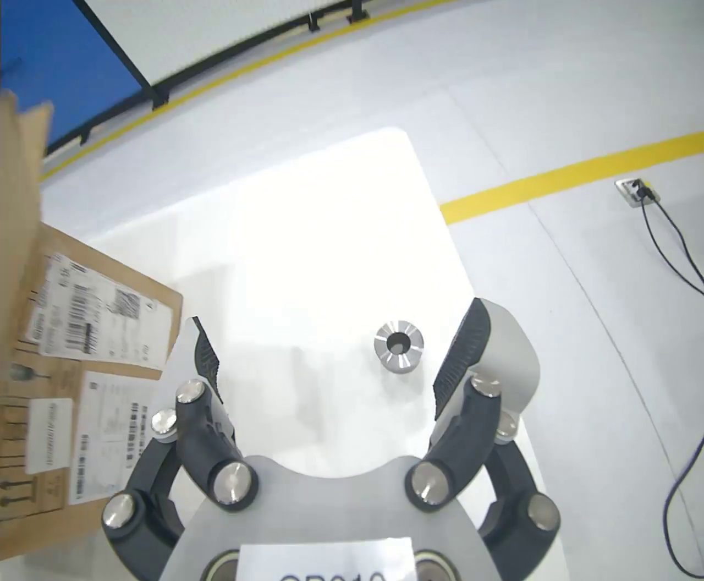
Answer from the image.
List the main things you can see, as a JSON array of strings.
["gripper", "metal ring", "white table", "cardboard box", "labels", "yellow floor line", "floor socket", "black cables", "blue panel"]
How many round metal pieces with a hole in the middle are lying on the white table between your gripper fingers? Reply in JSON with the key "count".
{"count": 1}
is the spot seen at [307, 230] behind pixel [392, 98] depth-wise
No
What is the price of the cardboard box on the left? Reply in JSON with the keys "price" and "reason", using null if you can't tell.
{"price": null, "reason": "I can't tell what the box costs from the photo."}
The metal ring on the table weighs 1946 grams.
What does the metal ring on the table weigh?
The metal ring weighs 1946 grams.
